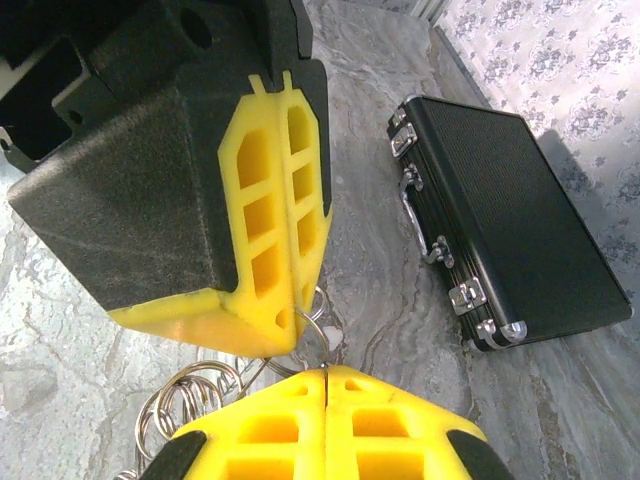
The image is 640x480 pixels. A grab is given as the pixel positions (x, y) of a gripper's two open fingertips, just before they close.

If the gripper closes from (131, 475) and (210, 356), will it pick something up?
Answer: Yes

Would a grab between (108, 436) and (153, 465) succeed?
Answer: No

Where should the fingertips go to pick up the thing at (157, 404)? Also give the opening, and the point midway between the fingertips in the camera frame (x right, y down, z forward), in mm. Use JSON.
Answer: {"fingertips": [[148, 382], [186, 428]], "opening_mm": 41, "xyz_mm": [-106, 113, 265]}

